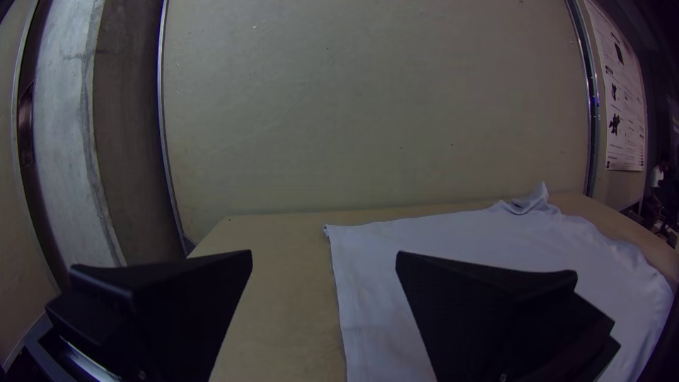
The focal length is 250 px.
Operator: How much deeper does the shirt at [452, 247] sit in the image than the surface at [239, 371]? Reply in plain English.
Robot: The additional distance from the camera to the shirt at [452, 247], beyond the surface at [239, 371], is 18.6 centimetres.
Operator: Quick check: how far is the surface at [210, 305] from the shirt at [452, 247]? Reply in plain English.
Robot: A straight line from the surface at [210, 305] to the shirt at [452, 247] would be 38.4 centimetres long.
Operator: What's the depth to the surface at [125, 201]? Reply in plain English.
Robot: The distance from the camera to the surface at [125, 201] is 43.8 centimetres.
Operator: Guess how far the surface at [210, 305] is from the lens. Reply in plain English.
Robot: The z-distance from the camera to the surface at [210, 305] is 6.7 centimetres.
